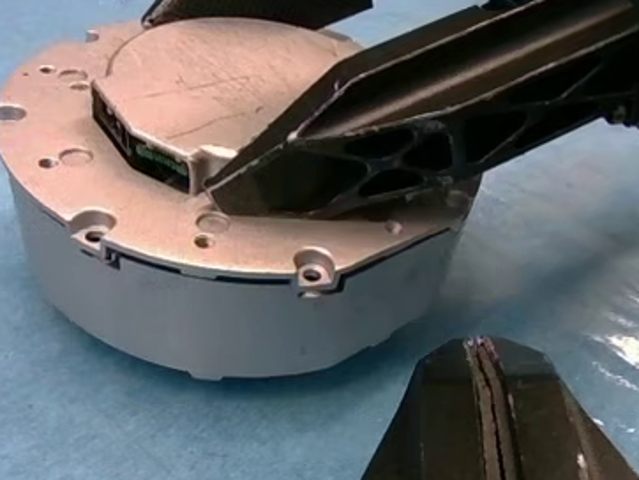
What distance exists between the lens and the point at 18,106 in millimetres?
138

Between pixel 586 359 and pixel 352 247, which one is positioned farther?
pixel 586 359

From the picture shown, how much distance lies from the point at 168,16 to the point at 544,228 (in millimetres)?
114

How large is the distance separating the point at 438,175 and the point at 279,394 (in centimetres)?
5.0

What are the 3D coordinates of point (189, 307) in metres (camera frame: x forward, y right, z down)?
(0.115, -0.020, 0.011)

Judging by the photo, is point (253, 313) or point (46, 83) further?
point (46, 83)

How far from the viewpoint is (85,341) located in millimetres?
136

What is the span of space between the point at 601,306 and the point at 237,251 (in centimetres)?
10.5

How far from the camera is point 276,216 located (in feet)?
0.385

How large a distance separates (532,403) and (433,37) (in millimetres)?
59

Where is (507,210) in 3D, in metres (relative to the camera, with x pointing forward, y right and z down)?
(0.200, 0.056, -0.008)

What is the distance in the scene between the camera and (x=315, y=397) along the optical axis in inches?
5.10

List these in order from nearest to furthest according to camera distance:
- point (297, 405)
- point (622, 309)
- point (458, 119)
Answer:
point (458, 119), point (297, 405), point (622, 309)

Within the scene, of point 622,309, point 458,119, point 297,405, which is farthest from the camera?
point 622,309

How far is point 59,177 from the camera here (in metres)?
0.123

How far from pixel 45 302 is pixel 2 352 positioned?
0.63 inches

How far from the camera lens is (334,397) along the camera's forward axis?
0.427ft

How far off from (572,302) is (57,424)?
12.0 cm

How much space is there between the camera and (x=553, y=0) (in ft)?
0.350

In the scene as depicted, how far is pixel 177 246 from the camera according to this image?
0.111m

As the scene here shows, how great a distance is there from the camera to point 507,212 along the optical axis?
19.9 cm

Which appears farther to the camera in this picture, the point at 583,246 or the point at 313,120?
the point at 583,246

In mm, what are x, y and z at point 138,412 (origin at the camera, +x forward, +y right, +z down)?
(123, -31, 30)
